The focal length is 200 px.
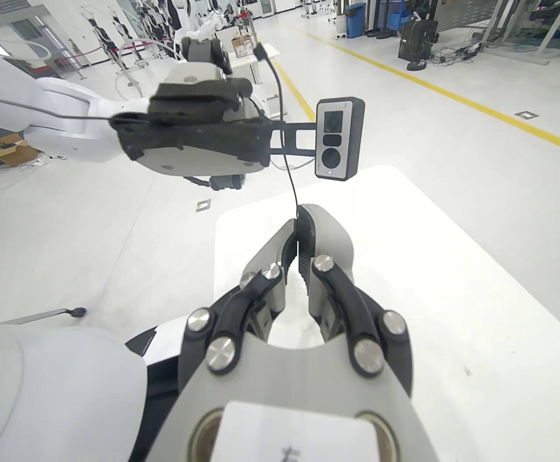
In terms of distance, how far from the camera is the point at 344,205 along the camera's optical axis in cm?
57.1

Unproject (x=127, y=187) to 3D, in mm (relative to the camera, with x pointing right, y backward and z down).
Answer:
(-1841, -2113, -313)

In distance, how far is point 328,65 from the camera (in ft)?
11.821

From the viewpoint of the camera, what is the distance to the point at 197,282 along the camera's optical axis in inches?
49.86

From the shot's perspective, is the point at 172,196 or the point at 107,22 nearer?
the point at 172,196

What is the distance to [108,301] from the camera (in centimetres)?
127.0

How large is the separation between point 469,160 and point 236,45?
2.749 m

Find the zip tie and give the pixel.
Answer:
[292, 188]

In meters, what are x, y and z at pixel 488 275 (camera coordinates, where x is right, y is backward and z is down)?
(0.390, -0.397, 0.121)

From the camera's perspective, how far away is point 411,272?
421mm

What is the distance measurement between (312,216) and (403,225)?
0.470m

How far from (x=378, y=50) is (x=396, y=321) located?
4.972m

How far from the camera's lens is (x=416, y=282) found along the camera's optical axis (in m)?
0.406

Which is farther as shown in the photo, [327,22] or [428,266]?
[327,22]

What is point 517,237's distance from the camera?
1127mm

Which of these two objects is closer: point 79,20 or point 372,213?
point 372,213

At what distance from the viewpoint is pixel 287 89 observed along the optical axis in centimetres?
318.0

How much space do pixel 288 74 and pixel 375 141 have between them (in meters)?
2.727
